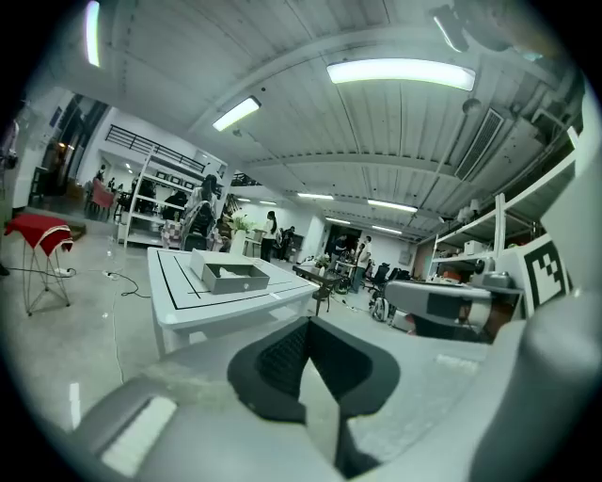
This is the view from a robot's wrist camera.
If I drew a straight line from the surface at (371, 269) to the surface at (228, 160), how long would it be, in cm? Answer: 565.9 cm or so.
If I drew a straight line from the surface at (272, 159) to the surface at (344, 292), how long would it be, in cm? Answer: 395.1 cm or so.
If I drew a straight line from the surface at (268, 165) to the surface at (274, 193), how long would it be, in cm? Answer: 116.4 cm or so.
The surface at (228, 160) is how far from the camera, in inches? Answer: Depth: 134.0 in.
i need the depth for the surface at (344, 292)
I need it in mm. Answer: 3449 mm, roughly.
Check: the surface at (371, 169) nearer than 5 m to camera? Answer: yes
